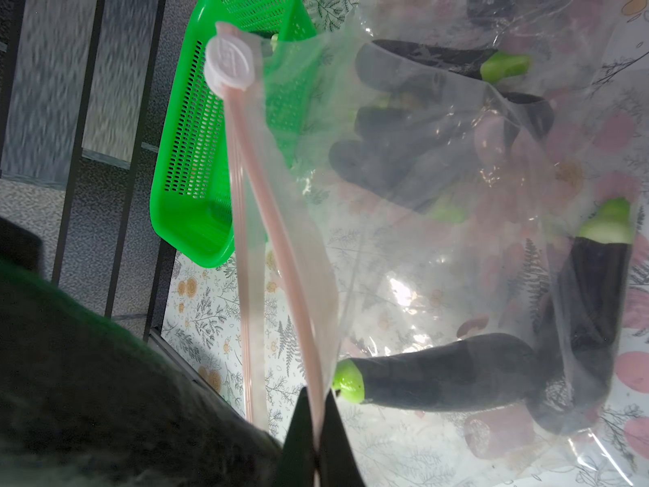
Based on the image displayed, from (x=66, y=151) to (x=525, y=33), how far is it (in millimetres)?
675

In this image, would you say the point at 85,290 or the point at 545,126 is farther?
the point at 85,290

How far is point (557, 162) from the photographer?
0.775ft

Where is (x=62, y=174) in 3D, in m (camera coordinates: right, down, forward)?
(-0.468, -0.114, 0.465)

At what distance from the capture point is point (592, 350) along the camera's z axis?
0.205m

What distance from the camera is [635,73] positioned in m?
0.216

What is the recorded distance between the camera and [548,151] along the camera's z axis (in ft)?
0.789

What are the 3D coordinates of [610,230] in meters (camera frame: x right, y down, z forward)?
(0.208, -0.009, 0.208)

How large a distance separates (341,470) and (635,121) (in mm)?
303

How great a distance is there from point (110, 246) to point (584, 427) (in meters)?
0.726

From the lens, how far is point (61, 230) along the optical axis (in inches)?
18.75

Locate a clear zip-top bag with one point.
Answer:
[467,261]

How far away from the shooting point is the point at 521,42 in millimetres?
260

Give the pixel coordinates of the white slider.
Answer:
(230, 63)

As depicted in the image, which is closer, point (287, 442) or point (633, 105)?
point (287, 442)

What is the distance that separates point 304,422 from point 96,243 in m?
0.635

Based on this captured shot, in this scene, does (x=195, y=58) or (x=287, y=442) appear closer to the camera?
(x=287, y=442)

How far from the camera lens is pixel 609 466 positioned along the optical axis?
201mm

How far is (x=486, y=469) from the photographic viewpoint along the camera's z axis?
0.787ft
